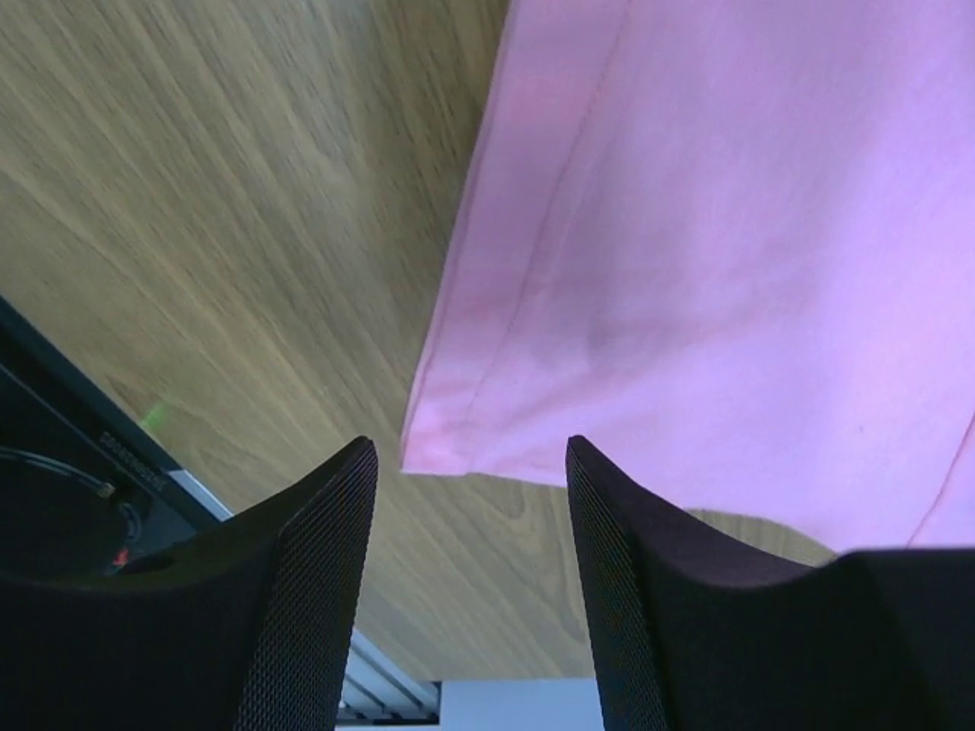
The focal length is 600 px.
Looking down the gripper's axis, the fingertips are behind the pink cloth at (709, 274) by 0.028 m.
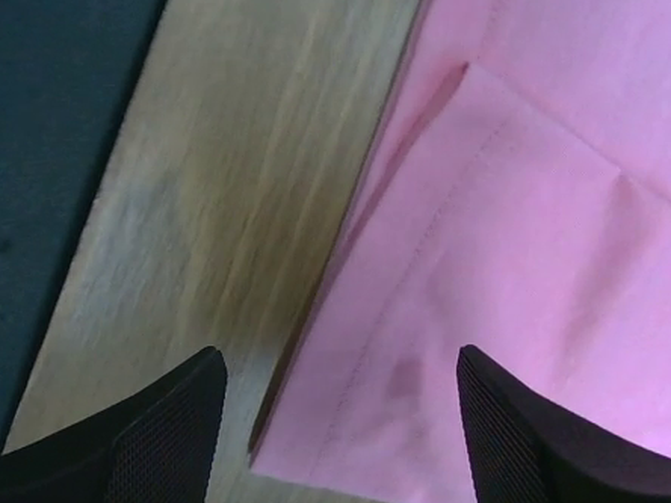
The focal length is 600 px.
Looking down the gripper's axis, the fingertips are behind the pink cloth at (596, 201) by 0.046 m.
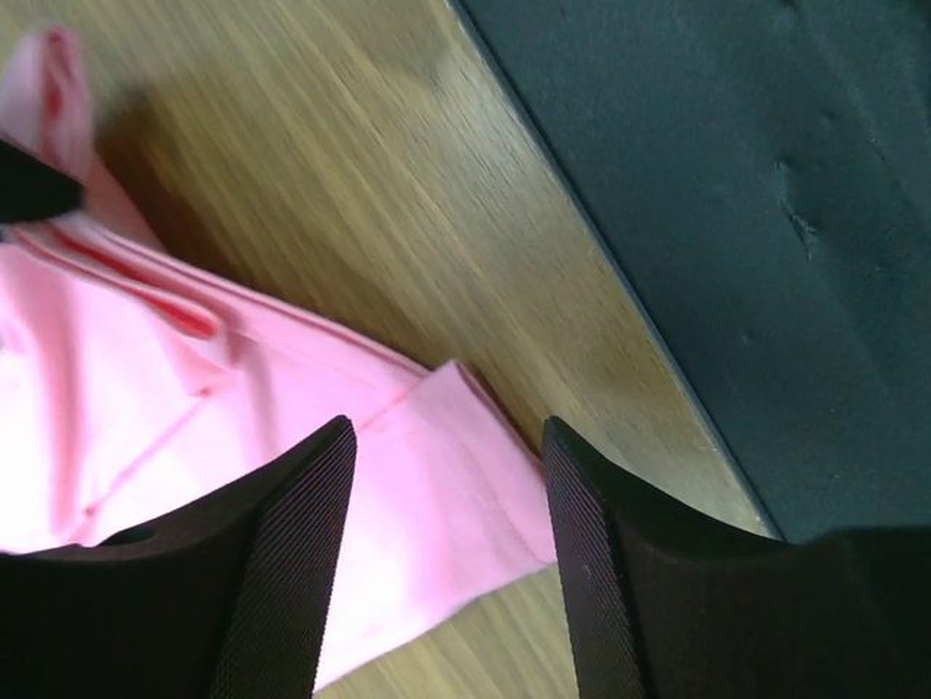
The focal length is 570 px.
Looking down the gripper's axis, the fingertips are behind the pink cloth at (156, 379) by 0.066 m.
